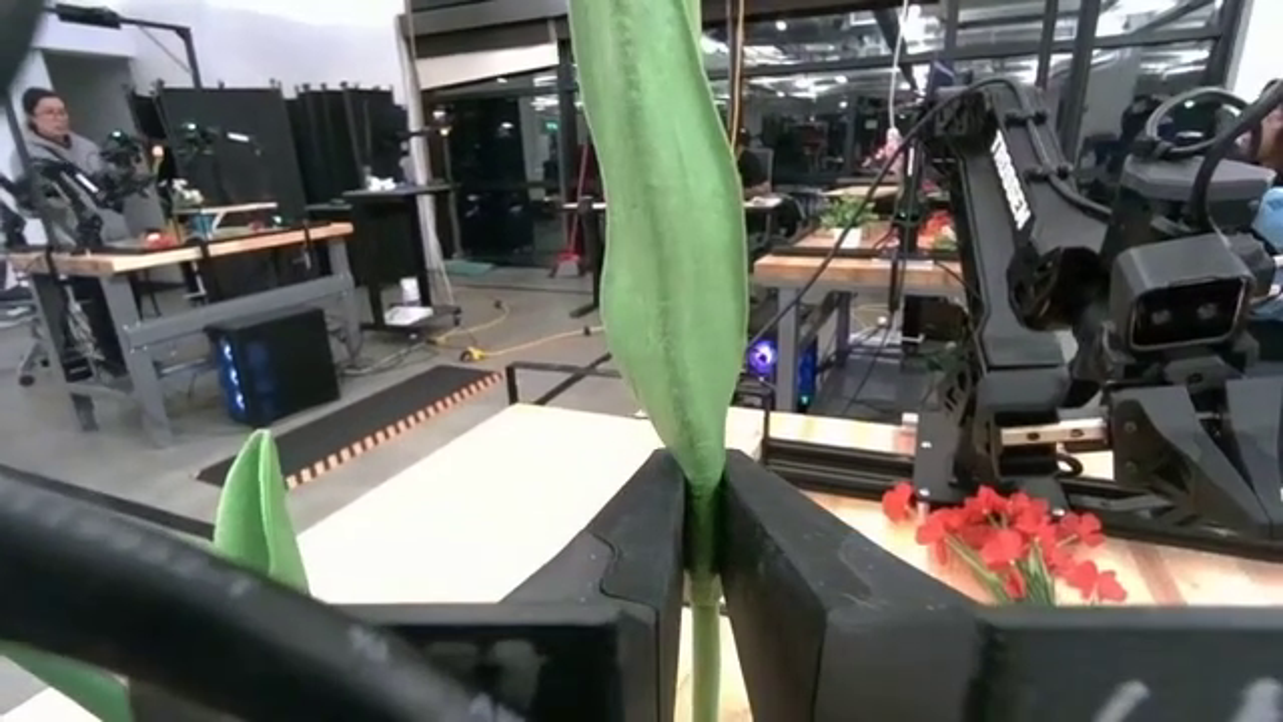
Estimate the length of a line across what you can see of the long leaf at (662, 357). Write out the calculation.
True size ≈ 1.9 cm
Endpoints: (617, 363), (743, 349)
Size in pixels = √((743 - 617)² + (363 - 349)²) = 127 px
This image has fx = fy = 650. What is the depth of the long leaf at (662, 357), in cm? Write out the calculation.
Depth = focal length · true size / size in pixels = 650 · 1.9 / 127 = 9.7 cm
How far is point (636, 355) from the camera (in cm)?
9.6
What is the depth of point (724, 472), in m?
0.095
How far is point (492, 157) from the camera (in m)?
5.267
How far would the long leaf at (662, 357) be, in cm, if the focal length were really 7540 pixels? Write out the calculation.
Depth = focal length · true size / size in pixels = 7540 · 1.9 / 127 = 112.8 cm
